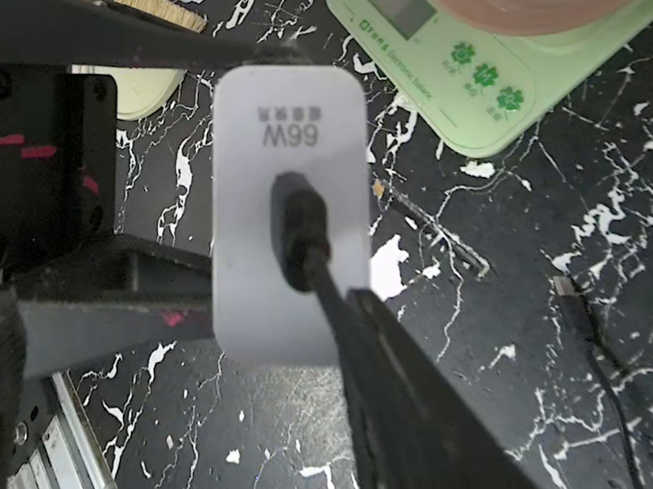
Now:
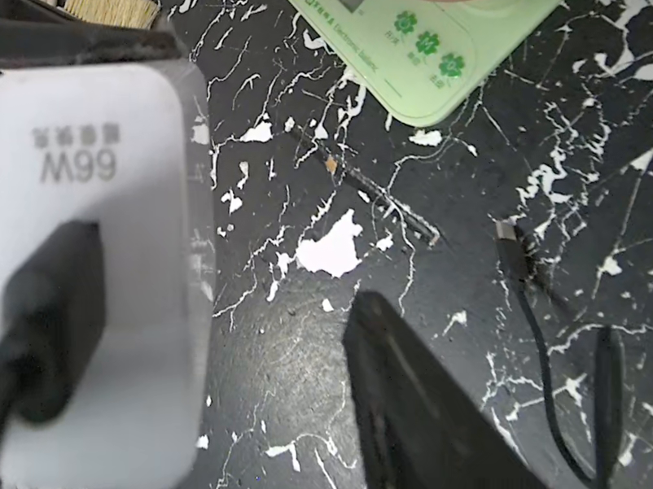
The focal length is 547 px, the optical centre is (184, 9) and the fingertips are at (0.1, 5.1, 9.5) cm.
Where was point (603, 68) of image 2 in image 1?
out of view
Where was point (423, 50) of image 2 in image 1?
[481, 82]
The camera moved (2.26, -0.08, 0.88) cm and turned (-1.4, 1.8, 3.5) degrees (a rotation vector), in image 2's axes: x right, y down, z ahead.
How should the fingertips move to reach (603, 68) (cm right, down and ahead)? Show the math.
Same point in image 1: out of view, so can't triangulate
Depth by eye ≈ 23.3 cm
Right of the camera = (x - centre x) · depth / focal length = (603 - 184) · 23.3 / 547 = 17.8 cm
Down from the camera = (y - centre y) · depth / focal length = (68 - 9) · 23.3 / 547 = 2.5 cm
Offset = (right, down, depth) - fingertips = (17.8, 2.5, 23.3) - (0.1, 5.1, 9.5) = (17.7, -2.6, 13.8) cm
Between the fingers? no
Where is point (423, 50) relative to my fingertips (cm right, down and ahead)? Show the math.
Same point in image 1: (481, 82)
Lens distortion: small
With the camera's turn undone = (481, 82) rotated by (1.4, -1.8, -3.5) degrees = (462, 50)
Shift in x = 462 - 423 = 39 px
Pixels from centre = 462 - 184 = 278 px
Depth = (focal length · move right - pixels from centre · move ahead) / shift = (547 · 2.26 - 278 · 0.88) / 39 = (1236.22 - 244.64) / 39 = 991.58 / 39 = 25.4 cm
Right of the camera = (x - centre x) · depth / focal length = (423 - 184) · 25.4 / 547 = 11.1 cm
Down from the camera = (y - centre y) · depth / focal length = (50 - 9) · 25.4 / 547 = 1.9 cm
Offset = (right, down, depth) - fingertips = (11.1, 1.9, 25.4) - (0.1, 5.1, 9.5) = (11.0, -3.2, 15.9) cm
Between the fingers? no
